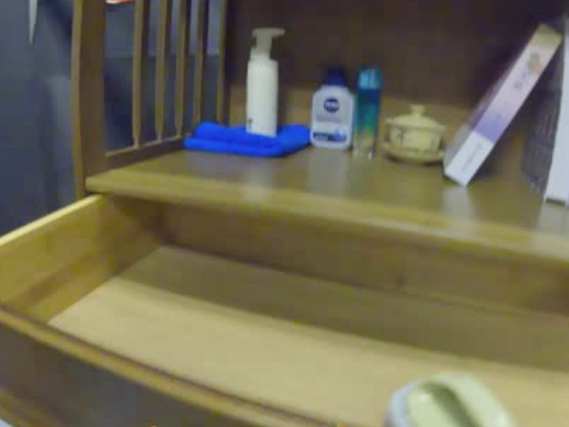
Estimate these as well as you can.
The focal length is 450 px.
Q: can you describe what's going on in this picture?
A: a wooden piece of furniture has its wide drawer pulled open, and the drawer looks empty. on the shelf above it there are a few bottles, a folded blue cloth, a small lidded pot and a box leaning at an angle. a pale rounded object pokes in at the bottom edge of the view.
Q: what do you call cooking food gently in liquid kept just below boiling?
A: simmering
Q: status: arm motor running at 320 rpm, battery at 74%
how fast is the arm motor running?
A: 320 rpm
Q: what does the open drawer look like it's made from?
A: it looks like it's made of wood.
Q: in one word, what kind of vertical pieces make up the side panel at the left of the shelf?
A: slats
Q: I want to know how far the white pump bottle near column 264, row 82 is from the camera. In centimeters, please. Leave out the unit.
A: 60.8
